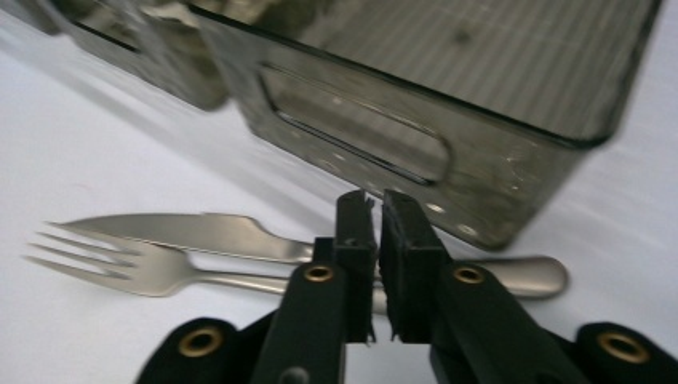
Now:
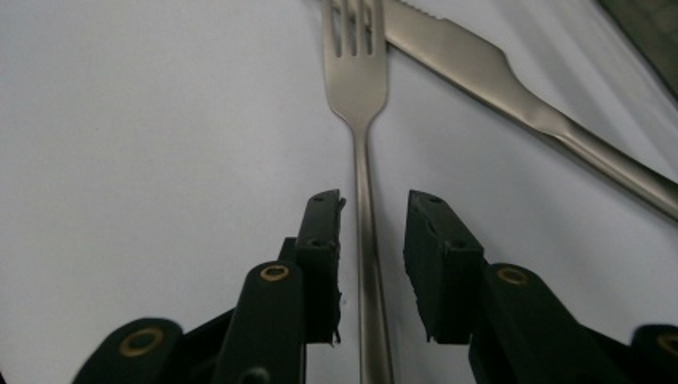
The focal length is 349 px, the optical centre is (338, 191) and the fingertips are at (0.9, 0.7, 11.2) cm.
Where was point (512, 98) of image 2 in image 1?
[268, 248]
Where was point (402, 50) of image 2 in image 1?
[175, 246]
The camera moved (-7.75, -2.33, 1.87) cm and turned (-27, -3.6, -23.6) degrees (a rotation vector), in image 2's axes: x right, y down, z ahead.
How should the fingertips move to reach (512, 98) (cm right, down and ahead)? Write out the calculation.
Match in image 1: (268, 248)
Lens distortion: small
With the camera's turn undone = (268, 248) rotated by (27, 3.6, 23.6) degrees = (305, 54)
Shift in x = 305 − 512 = -207 px
Pixels from centre = 305 − 338 = -33 px
Depth = (focal length × move right − pixels from centre × move ahead) ÷ shift = (349 × (-7.75) − (-33) × 1.87) ÷ (-207) = (-2704.75 − (-61.71)) ÷ (-207) = -2643.04 ÷ (-207) = 12.8 cm
Right of the camera = (x − centre x) × depth ÷ focal length = (512 − 338) × 12.8 ÷ 349 = 6.4 cm
Down from the camera = (y − centre y) × depth ÷ focal length = (98 − 191) × 12.8 ÷ 349 = -3.4 cm
Offset = (right, down, depth) − fingertips = (6.4, -3.4, 12.8) − (0.9, 0.7, 11.2) = (5.5, -4.1, 1.6) cm
Between the fingers? no
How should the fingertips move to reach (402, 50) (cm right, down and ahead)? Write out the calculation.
Match in image 1: (175, 246)
Lens distortion: small
With the camera's turn undone = (175, 246) rotated by (27, 3.6, 23.6) degrees = (215, 11)
Shift in x = 215 − 402 = -187 px
Pixels from centre = 215 − 338 = -123 px
Depth = (focal length × move right − pixels from centre × move ahead) ÷ shift = (349 × (-7.75) − (-123) × 1.87) ÷ (-187) = (-2704.75 − (-230.01)) ÷ (-187) = -2474.74 ÷ (-187) = 13.2 cm
Right of the camera = (x − centre x) × depth ÷ focal length = (402 − 338) × 13.2 ÷ 349 = 2.4 cm
Down from the camera = (y − centre y) × depth ÷ focal length = (50 − 191) × 13.2 ÷ 349 = -5.3 cm
Offset = (right, down, depth) − fingertips = (2.4, -5.3, 13.2) − (0.9, 0.7, 11.2) = (1.5, -6.0, 2.0) cm
Between the fingers? no
